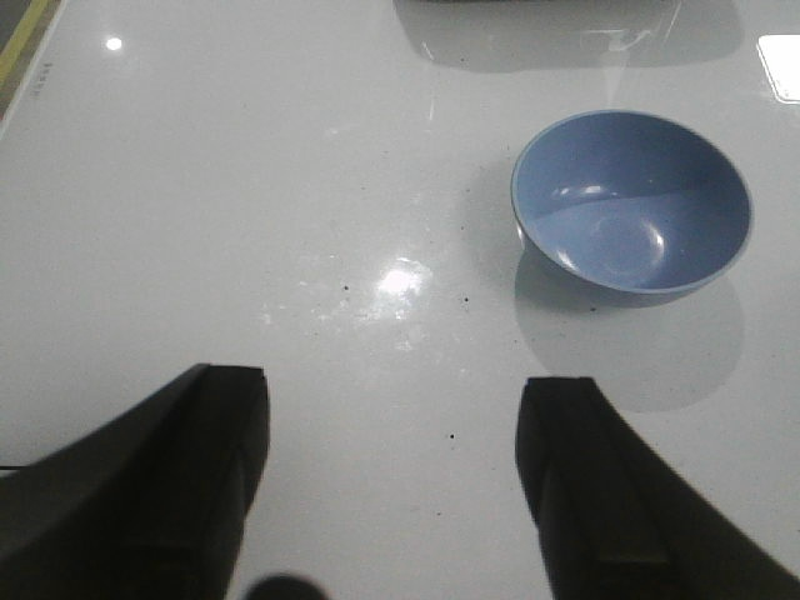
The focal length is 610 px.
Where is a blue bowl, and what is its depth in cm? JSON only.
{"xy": [631, 204], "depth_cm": 40.9}
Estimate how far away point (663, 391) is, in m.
0.348
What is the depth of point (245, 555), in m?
0.315
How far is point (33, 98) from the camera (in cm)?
50.5
